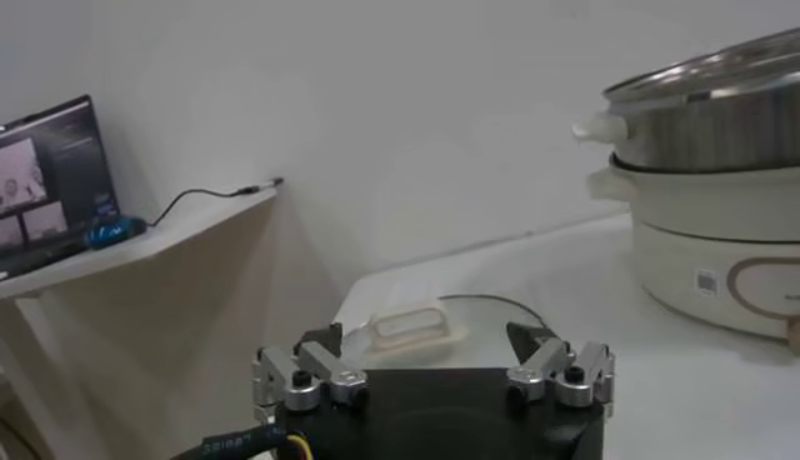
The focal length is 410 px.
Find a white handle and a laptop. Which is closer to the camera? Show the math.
White handle: at (604, 130), depth ≈ 38.3 cm
Laptop: at (56, 188), depth ≈ 77.7 cm
Depths: 38.3 < 77.7
Answer: white handle
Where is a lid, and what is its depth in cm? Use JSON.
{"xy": [751, 64], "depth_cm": 26.8}
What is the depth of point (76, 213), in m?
0.771
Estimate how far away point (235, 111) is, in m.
0.732
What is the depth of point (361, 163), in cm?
72.5
